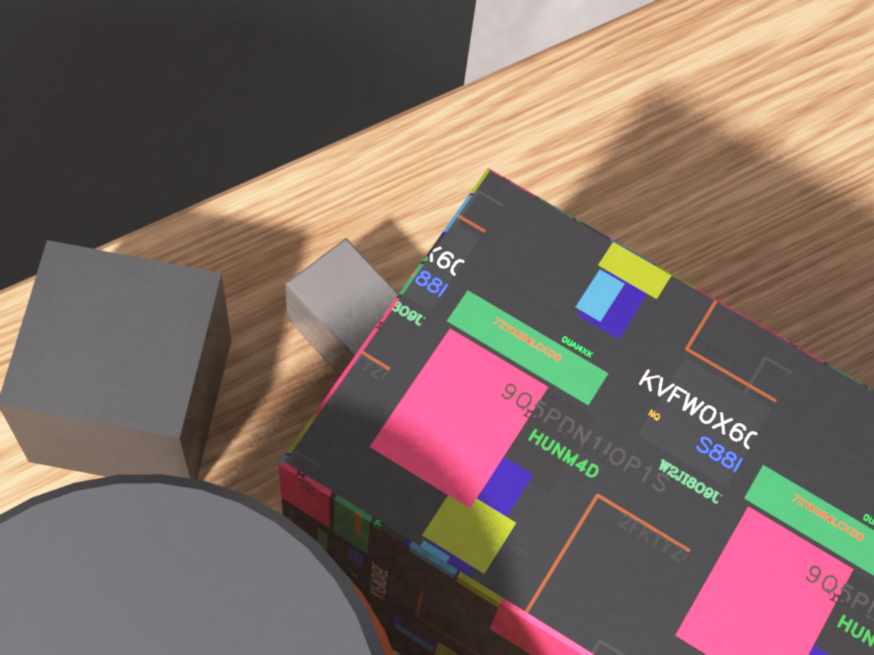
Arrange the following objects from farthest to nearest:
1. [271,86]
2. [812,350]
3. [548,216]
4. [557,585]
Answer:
[271,86] → [812,350] → [548,216] → [557,585]

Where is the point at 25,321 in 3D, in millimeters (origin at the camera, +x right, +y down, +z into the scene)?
(-83, -1, 323)

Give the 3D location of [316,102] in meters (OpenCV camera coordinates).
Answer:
(-0.067, -0.126, 0.899)

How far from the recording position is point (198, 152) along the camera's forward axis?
2.886ft

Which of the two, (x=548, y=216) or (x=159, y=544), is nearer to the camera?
(x=159, y=544)

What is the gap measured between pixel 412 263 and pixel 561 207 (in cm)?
3.9

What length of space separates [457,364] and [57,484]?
0.377 ft

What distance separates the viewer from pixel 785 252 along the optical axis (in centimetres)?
38.1

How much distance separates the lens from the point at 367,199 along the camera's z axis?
14.95 inches

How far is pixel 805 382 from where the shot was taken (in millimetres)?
279

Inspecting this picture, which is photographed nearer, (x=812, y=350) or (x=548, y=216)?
(x=548, y=216)

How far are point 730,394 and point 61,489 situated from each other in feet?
0.378

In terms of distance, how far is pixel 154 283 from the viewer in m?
0.328

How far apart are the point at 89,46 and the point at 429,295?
50.6 cm

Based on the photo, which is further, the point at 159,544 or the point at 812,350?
the point at 812,350

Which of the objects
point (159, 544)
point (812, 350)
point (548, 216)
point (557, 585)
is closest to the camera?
point (159, 544)

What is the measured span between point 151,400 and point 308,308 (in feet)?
0.145

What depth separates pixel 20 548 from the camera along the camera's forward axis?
0.223 m

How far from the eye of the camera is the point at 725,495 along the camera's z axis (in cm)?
27.0

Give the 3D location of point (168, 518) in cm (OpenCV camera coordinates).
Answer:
(-3.8, 2.7, 22.6)

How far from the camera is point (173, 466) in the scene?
13.13 inches

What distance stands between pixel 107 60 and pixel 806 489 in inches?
21.97

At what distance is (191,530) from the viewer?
0.226 m
